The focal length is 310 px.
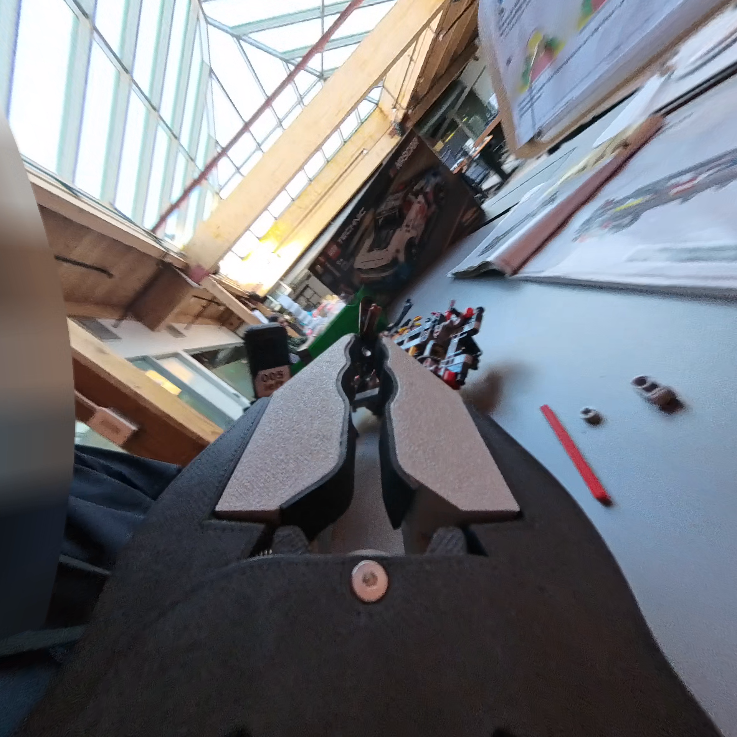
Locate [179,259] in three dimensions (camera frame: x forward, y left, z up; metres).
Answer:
(4.840, 2.959, 1.709)

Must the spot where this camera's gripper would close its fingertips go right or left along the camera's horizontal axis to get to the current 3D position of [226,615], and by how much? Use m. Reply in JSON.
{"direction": "left", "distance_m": 0.021}

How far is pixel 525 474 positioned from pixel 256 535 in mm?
60

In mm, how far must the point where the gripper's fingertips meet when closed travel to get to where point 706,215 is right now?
206

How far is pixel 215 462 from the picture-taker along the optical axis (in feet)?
0.243

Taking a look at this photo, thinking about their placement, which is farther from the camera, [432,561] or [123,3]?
[123,3]

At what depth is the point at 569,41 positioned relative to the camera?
340mm

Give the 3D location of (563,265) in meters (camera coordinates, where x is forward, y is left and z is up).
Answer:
(0.262, -0.165, 0.087)

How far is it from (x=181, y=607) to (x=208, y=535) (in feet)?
0.046

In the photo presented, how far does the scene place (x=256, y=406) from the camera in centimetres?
9.2

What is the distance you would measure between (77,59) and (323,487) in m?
5.760

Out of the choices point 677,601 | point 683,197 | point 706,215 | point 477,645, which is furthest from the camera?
point 683,197

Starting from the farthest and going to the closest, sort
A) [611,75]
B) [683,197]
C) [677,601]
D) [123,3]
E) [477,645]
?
[123,3], [611,75], [683,197], [677,601], [477,645]

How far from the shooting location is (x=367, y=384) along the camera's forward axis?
1.128ft

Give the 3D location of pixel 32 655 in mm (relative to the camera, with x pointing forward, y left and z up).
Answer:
(193, 210, -180)

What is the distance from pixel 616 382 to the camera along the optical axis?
0.499ft

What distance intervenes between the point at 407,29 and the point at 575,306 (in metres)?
7.041

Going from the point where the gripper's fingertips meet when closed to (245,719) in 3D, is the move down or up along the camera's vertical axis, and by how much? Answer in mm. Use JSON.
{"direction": "down", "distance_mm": 56}

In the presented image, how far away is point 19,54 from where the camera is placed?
9.634ft

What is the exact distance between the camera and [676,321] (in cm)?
14.9

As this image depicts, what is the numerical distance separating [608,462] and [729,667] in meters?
0.065

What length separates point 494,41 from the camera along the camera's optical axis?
42.2 cm

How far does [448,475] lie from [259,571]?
43 millimetres

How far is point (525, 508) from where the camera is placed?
6.5cm

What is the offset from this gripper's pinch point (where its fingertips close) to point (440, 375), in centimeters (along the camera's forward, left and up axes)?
(8.2, -5.5, -1.9)

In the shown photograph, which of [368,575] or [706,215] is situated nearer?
[368,575]

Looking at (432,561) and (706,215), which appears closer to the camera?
(432,561)
